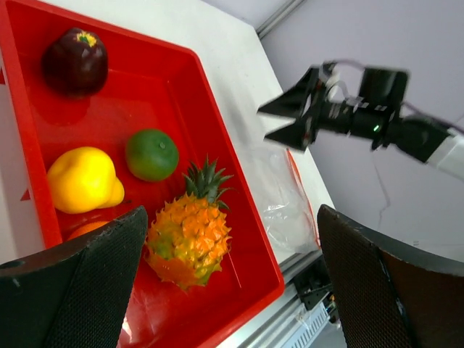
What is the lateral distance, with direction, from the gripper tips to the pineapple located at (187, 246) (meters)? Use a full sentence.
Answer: The left-right offset of the pineapple located at (187, 246) with respect to the end effector is 0.047m to the left.
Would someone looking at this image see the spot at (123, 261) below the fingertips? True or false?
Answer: True.
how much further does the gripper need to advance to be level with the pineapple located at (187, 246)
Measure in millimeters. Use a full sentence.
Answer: For the fingertips to be even with the pineapple located at (187, 246), the arm must advance 53mm.
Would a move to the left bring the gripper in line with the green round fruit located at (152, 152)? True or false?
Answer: True
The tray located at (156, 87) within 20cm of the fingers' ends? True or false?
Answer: False
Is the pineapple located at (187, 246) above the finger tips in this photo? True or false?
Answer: False.
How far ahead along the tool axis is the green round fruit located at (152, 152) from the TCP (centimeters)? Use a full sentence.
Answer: In the pointing direction, the distance still to close between the jaws and the green round fruit located at (152, 152) is 17.8cm.
